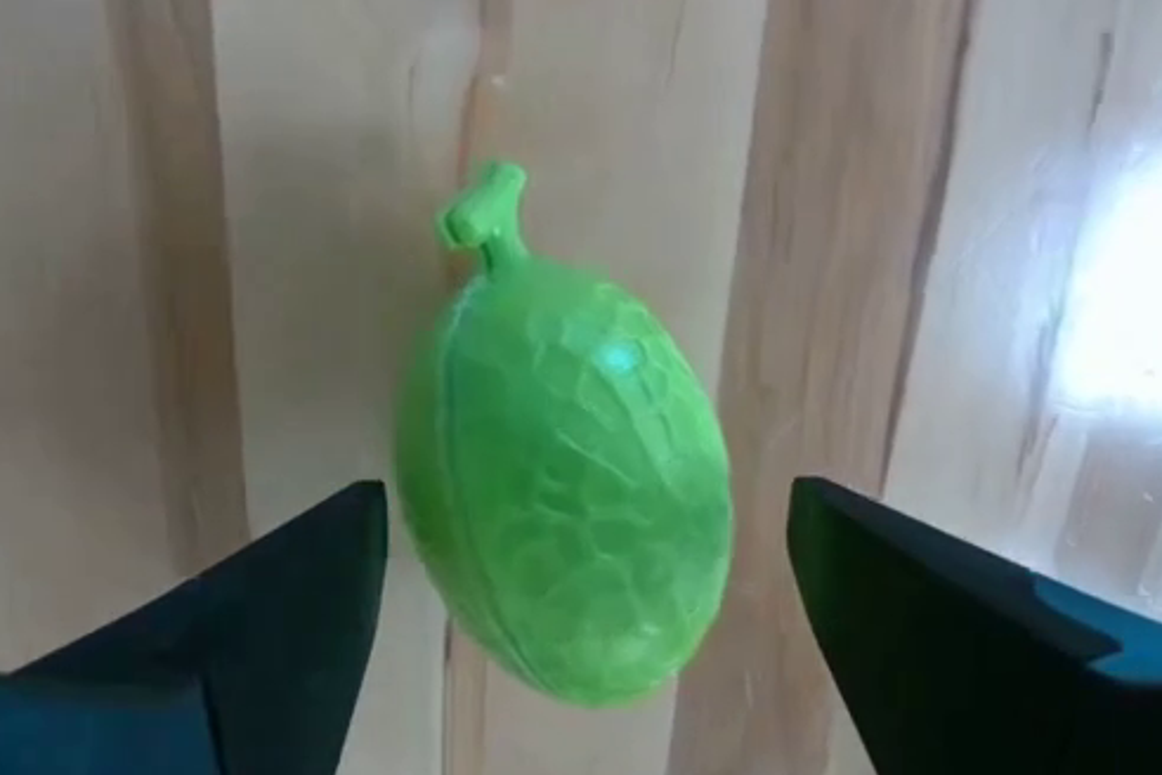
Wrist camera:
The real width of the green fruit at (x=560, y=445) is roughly 6cm.
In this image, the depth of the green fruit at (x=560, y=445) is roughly 10cm.
